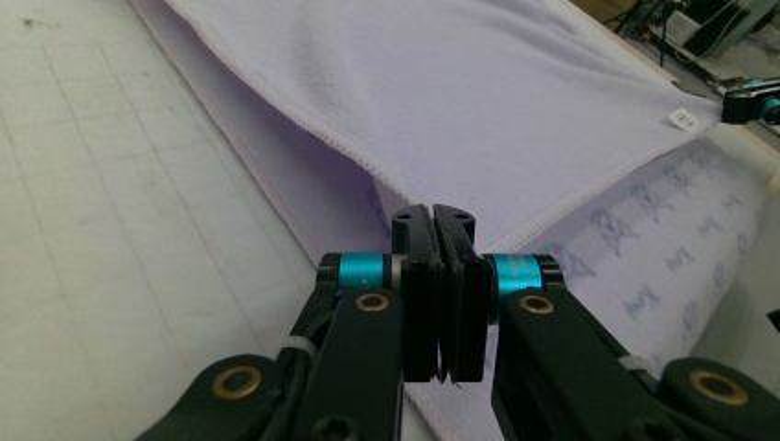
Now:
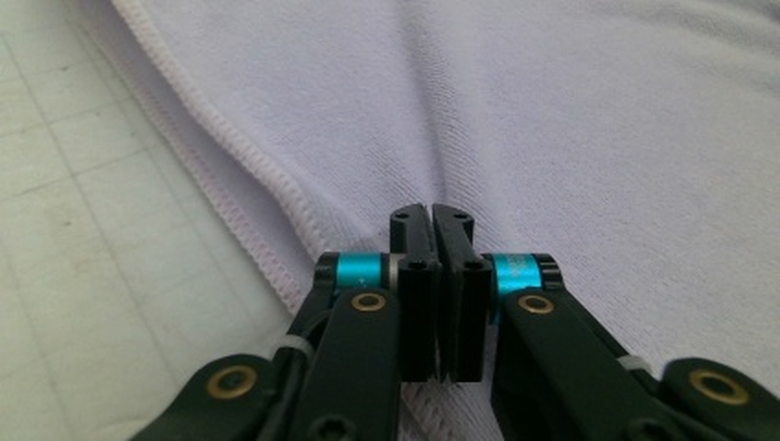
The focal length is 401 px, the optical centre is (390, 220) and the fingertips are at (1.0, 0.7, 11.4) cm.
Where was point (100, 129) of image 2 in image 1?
[173, 121]
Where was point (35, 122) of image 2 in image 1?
[126, 109]
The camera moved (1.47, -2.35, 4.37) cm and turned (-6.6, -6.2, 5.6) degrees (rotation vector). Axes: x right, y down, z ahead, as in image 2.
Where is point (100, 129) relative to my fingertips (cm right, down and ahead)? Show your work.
In image 1: (173, 121)
Lens distortion: small
Corrected for the turn = (173, 121) rotated by (6.6, 6.2, -5.6) degrees = (210, 97)
Shift in x = 210 - 100 = 110 px
Pixels from centre = 210 - 390 = -180 px
Depth = (focal length · move right - pixels from centre · move ahead) / shift = (401 · 1.47 - (-180) · 4.37) / 110 = (589.47 - (-786.6)) / 110 = 1376.07 / 110 = 12.5 cm
Right of the camera ≈ -9.2 cm
Down from the camera ≈ -2.9 cm
Offset = (right, down, depth) - fingertips = (-9.2, -2.9, 12.5) - (1.0, 0.7, 11.4) = (-10.2, -3.6, 1.1) cm
Is that point where the fingertips would close? no
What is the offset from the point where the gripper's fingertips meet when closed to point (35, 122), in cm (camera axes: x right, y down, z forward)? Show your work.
In image 1: (126, 109)
Lens distortion: small
Corrected for the turn = (126, 109) rotated by (6.6, 6.2, -5.6) degrees = (165, 90)
Shift in x = 165 - 35 = 130 px
Pixels from centre = 165 - 390 = -225 px
Depth = (focal length · move right - pixels from centre · move ahead) / shift = (401 · 1.47 - (-225) · 4.37) / 130 = (589.47 - (-983.25)) / 130 = 1572.72 / 130 = 12.1 cm
Right of the camera = (x - centre x) · depth / focal length = (35 - 390) · 12.1 / 401 = -10.7 cm
Down from the camera = (y - centre y) · depth / focal length = (122 - 220) · 12.1 / 401 = -3.0 cm
Offset = (right, down, depth) - fingertips = (-10.7, -3.0, 12.1) - (1.0, 0.7, 11.4) = (-11.7, -3.7, 0.7) cm
Is that point where the fingertips would close? no
